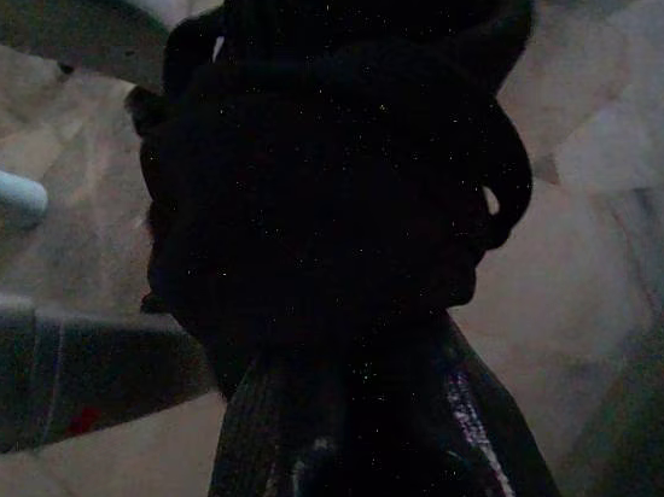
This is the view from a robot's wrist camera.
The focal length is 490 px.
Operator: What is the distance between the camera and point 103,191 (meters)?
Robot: About 0.813m.
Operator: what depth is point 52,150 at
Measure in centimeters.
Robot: Its depth is about 85.1cm.
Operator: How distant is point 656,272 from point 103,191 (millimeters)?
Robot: They're about 864mm apart.
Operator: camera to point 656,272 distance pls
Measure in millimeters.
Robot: Around 703mm.
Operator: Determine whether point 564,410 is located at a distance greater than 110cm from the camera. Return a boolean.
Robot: False
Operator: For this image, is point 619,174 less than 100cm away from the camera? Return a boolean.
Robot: True
